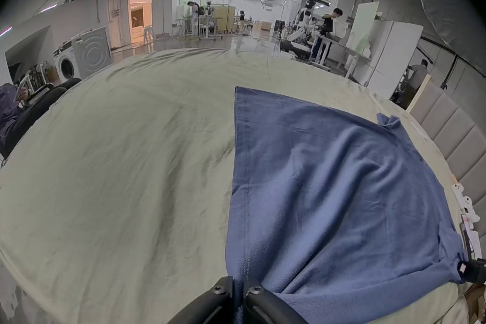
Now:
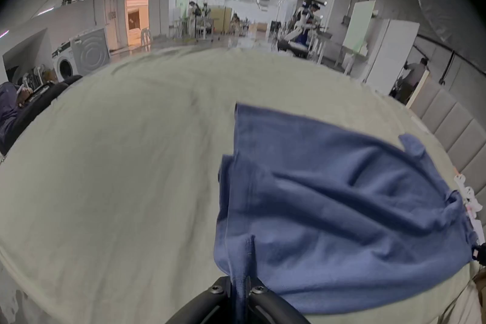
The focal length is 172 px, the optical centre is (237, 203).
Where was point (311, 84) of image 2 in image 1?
[302, 89]
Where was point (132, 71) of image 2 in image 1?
[126, 76]
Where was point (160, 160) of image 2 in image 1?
[136, 178]
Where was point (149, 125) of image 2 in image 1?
[131, 140]
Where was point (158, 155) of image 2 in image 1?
[136, 173]
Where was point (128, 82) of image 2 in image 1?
[120, 90]
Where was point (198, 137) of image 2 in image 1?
[173, 155]
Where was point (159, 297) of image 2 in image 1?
[129, 303]
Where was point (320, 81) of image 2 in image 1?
[313, 85]
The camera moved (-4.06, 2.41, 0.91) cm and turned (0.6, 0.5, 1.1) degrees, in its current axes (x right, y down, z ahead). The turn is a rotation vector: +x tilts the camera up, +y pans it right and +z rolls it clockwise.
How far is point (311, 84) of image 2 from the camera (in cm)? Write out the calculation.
Match in image 1: (302, 89)
Lens distortion: too large to triangulate
Depth by eye ≈ 41.1 cm
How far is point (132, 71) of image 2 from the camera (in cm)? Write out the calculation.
Match in image 1: (126, 76)
Lens distortion: too large to triangulate
Depth by eye ≈ 40.7 cm
